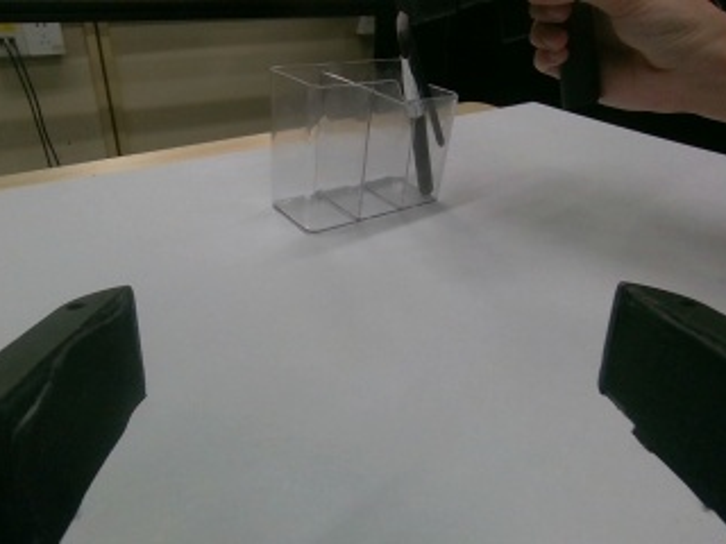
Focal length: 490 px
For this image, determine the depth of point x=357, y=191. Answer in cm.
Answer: roughly 34.7 cm
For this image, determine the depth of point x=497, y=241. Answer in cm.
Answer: roughly 36.1 cm
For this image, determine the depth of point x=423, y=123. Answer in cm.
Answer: roughly 35.4 cm
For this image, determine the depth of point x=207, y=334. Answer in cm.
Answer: roughly 24.6 cm
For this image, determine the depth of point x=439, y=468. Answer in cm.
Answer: roughly 19.6 cm
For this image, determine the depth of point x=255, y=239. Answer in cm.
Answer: roughly 33.1 cm
